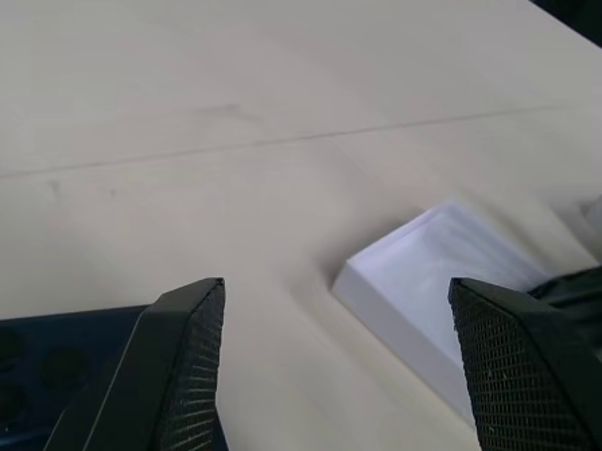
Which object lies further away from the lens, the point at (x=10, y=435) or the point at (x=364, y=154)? the point at (x=364, y=154)
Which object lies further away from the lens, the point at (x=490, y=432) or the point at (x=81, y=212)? the point at (x=81, y=212)
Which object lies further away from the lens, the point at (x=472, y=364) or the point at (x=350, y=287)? the point at (x=350, y=287)
